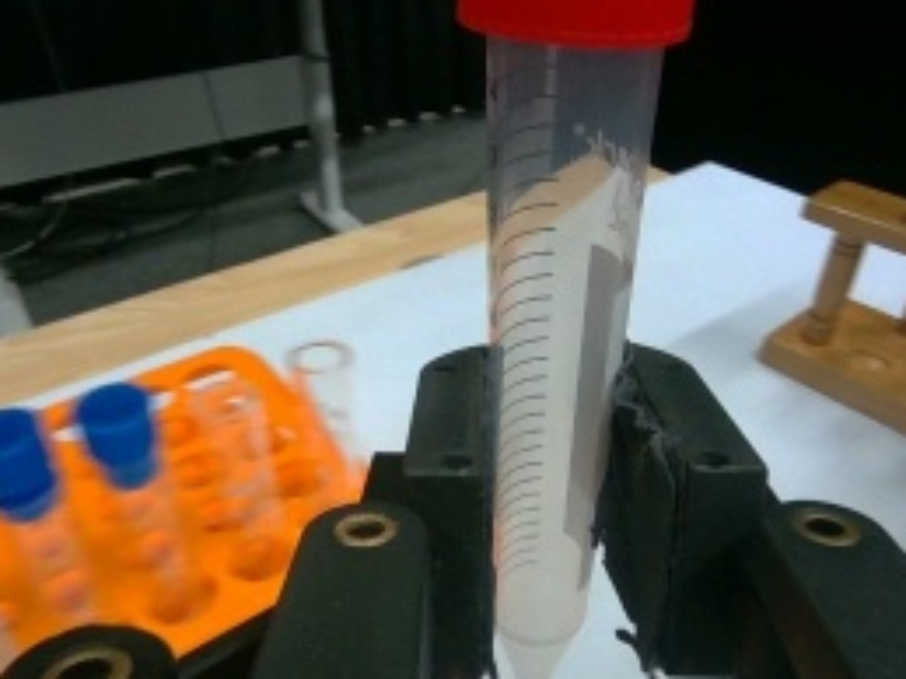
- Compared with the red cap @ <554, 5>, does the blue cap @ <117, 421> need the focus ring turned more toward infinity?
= yes
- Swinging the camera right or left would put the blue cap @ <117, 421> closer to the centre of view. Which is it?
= left
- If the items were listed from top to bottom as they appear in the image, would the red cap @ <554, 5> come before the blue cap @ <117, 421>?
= yes
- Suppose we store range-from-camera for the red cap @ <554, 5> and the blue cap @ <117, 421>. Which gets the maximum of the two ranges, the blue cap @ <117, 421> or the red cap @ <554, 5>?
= the blue cap
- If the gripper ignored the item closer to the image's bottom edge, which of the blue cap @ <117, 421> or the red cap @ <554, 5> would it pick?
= the red cap
